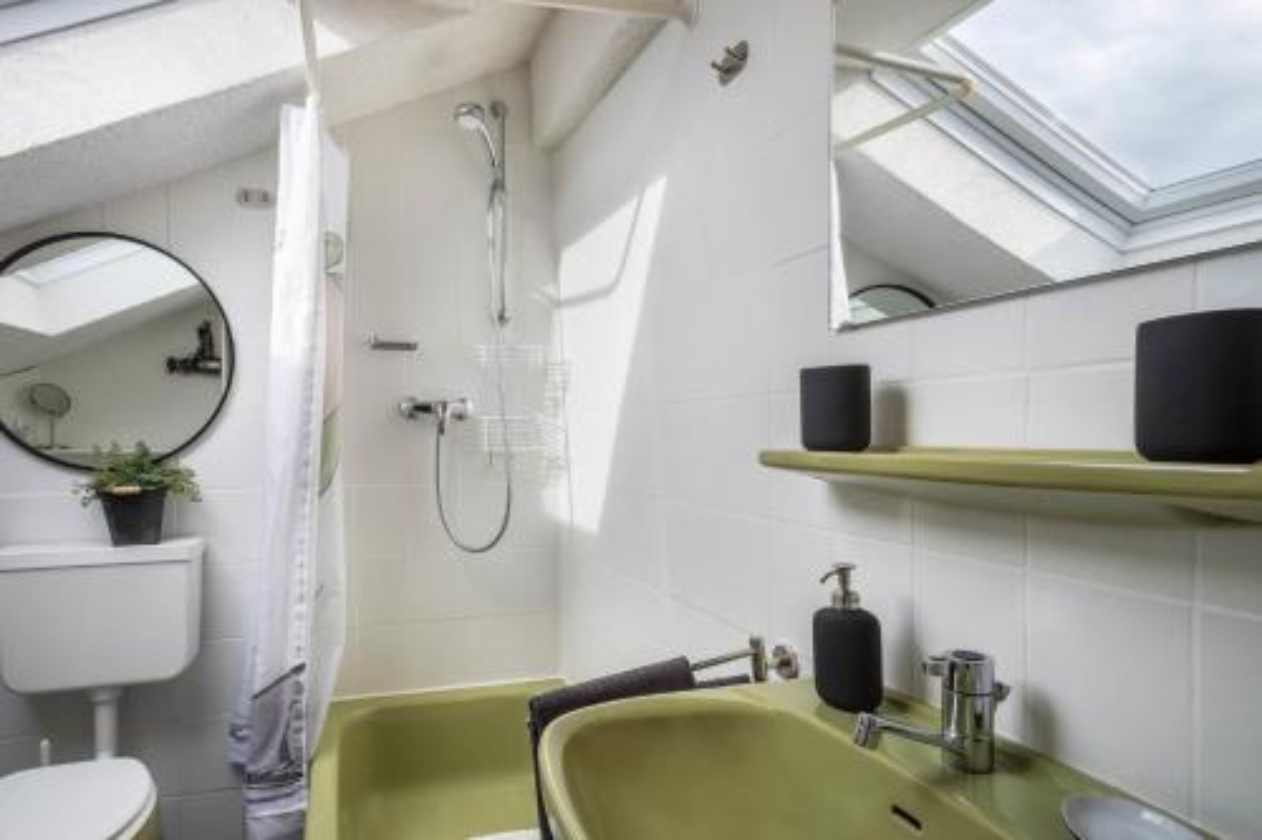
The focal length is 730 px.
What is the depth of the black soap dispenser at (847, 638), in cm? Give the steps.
Edges: (844, 562), (849, 713)
Actual span ≈ 19.2 cm
Span in pixels = √((849 − 844)² + (713 − 562)²) = 151 px
Depth = focal length × actual span / span in pixels = 730 × 19.2 / 151 = 92.8 cm
